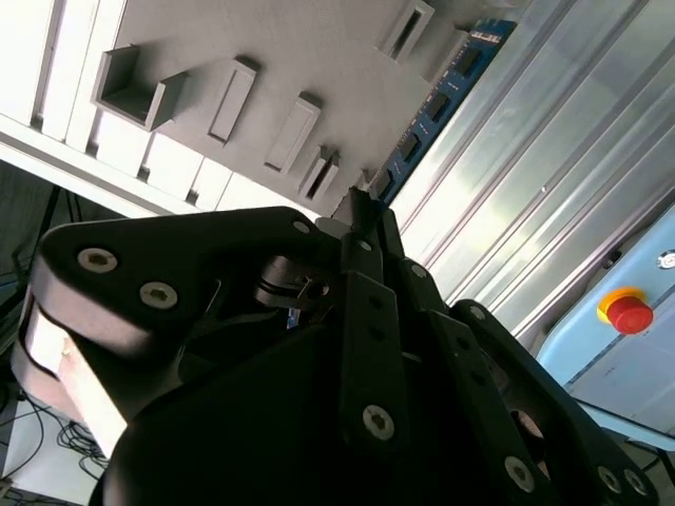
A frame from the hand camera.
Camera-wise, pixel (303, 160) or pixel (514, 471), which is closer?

pixel (514, 471)

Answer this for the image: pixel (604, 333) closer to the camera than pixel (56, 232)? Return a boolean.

false

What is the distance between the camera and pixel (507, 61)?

28 cm

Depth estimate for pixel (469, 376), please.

8 cm

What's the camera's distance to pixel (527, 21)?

26 cm

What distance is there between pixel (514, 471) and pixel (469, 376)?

2 cm

